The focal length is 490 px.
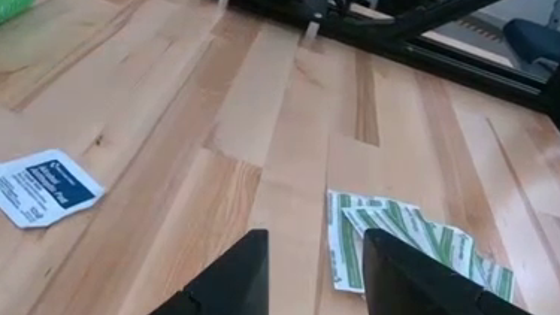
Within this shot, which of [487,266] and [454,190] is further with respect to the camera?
[454,190]

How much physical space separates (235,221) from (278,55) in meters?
0.25

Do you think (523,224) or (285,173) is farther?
(523,224)

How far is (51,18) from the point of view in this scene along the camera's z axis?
1.340 ft

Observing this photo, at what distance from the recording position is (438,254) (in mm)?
296

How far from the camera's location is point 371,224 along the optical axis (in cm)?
30.3

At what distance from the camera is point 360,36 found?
572 millimetres

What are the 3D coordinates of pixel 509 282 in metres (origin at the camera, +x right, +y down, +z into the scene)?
(0.144, 0.079, 0.301)

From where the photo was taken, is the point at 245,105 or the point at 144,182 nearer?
the point at 144,182

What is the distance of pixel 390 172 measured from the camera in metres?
0.37

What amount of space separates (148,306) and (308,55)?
35.4 centimetres

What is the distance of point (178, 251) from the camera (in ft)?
0.80

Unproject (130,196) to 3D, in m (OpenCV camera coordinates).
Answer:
(-0.083, 0.022, 0.266)

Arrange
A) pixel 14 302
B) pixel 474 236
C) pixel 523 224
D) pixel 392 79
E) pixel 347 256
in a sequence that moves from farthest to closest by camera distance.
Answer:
pixel 392 79, pixel 523 224, pixel 474 236, pixel 347 256, pixel 14 302

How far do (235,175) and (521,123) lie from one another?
381mm

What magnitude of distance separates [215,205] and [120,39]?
20.9cm

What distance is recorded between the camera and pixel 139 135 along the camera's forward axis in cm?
31.4

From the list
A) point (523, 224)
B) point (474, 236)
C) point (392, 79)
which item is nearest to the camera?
point (474, 236)

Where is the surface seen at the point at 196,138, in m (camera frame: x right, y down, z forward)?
(-0.057, -0.013, 0.329)

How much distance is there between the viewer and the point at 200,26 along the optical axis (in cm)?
49.1

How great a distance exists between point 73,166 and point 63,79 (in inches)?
3.85

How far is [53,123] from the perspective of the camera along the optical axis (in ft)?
0.97

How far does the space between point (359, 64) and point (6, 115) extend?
35.8cm
